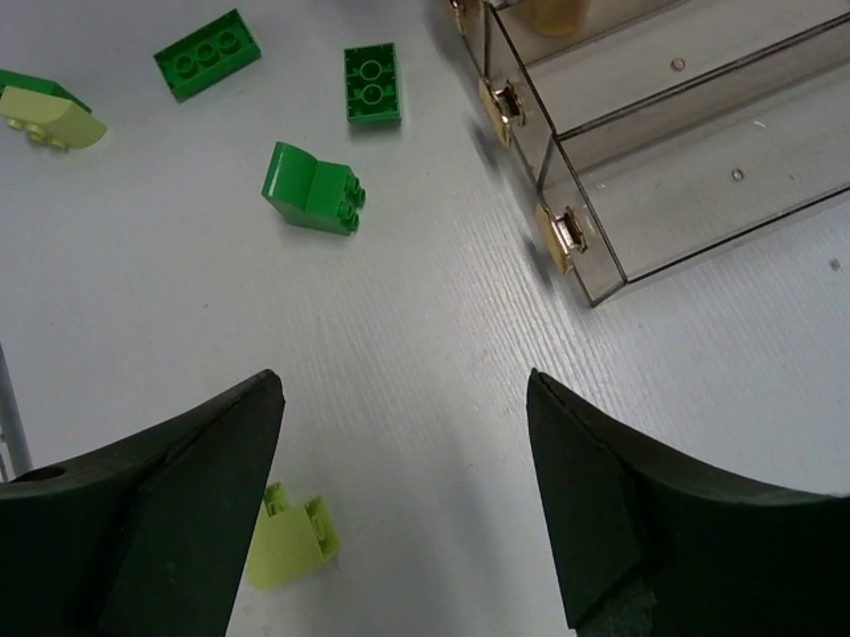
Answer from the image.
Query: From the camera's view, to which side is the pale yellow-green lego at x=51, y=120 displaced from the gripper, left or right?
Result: Left
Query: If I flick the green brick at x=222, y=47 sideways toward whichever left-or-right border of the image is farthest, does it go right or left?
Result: Right
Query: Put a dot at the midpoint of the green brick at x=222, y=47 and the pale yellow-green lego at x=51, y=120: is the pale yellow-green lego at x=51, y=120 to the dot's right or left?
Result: Left
